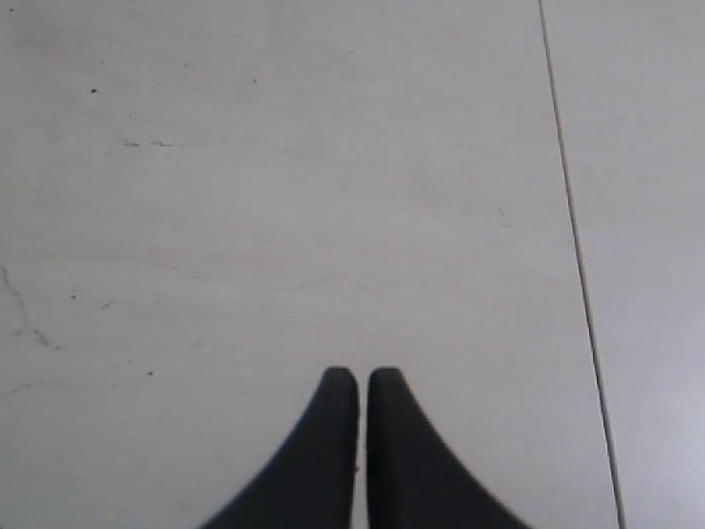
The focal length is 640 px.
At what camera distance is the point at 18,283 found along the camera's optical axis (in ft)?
1.068

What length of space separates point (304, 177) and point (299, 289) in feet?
0.249

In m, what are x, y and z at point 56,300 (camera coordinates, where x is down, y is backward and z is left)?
(0.018, -0.330, 0.147)

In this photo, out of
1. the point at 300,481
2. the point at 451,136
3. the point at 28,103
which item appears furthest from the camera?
the point at 451,136

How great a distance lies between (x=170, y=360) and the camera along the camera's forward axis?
343 millimetres

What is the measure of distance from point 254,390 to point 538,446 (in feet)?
0.627

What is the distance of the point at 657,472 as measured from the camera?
1.478ft

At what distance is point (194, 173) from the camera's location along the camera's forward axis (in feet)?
1.254

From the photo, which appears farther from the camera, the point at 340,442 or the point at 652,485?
the point at 652,485

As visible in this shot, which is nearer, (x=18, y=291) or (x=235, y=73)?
(x=18, y=291)

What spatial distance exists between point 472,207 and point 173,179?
21.0cm

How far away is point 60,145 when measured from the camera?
0.356 metres

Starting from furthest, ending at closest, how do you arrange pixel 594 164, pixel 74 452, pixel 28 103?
pixel 594 164, pixel 28 103, pixel 74 452

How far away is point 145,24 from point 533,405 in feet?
1.144

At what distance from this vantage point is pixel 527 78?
53.5cm

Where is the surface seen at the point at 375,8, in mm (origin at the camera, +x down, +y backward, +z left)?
(-197, -490, -18)

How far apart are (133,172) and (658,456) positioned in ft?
1.306

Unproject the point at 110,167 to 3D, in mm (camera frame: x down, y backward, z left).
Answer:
(-54, -363, 135)

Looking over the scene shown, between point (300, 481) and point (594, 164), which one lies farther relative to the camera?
point (594, 164)

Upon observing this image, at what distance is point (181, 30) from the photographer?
0.411 m

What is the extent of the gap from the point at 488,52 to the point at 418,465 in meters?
0.497

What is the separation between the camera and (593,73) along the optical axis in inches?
22.71

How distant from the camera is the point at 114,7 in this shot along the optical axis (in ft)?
1.302
